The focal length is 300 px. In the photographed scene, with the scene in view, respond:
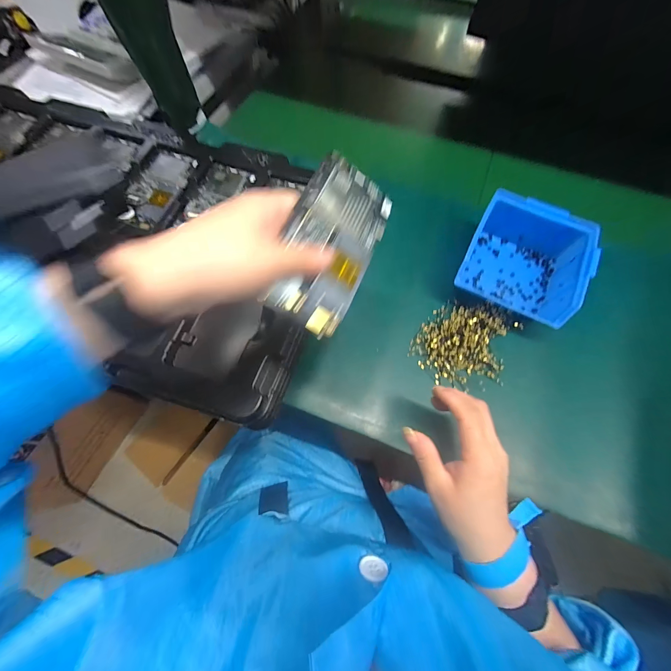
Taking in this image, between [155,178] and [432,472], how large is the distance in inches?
18.69

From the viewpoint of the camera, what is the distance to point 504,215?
0.389 meters

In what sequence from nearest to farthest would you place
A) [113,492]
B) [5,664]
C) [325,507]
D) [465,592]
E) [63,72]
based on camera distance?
[5,664] < [465,592] < [325,507] < [63,72] < [113,492]

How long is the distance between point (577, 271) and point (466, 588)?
1.095 ft

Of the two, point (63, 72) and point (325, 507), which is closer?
point (325, 507)

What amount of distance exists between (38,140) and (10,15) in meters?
0.316

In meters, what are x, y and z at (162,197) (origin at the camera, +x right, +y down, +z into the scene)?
(-0.221, -0.176, 0.384)

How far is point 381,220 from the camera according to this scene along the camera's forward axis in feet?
0.808

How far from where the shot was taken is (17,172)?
0.417 feet

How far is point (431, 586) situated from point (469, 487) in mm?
73

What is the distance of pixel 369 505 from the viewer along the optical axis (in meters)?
0.369

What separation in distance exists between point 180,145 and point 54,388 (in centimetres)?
40.1

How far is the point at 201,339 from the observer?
12.78 inches

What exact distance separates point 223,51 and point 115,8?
0.279m

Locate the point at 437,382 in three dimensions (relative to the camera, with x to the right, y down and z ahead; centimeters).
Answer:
(11.7, 5.3, 34.3)

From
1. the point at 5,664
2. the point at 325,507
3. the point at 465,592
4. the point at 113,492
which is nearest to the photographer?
the point at 5,664

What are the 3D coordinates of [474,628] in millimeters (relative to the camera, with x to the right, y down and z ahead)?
(91, 191, 197)

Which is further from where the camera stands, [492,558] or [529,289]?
[529,289]

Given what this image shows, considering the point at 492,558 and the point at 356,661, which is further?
the point at 492,558

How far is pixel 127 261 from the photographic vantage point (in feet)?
0.473

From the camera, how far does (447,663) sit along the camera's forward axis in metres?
0.172

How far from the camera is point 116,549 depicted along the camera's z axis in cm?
89.8

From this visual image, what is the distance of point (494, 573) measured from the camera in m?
0.238
